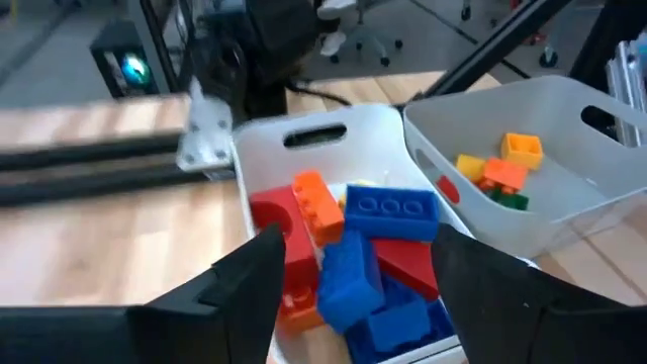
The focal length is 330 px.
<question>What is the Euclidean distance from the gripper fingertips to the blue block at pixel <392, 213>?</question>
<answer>approximately 0.121 metres</answer>
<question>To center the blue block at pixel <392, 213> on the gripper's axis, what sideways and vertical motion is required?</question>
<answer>right: 0.035 metres, down: 0.040 metres</answer>
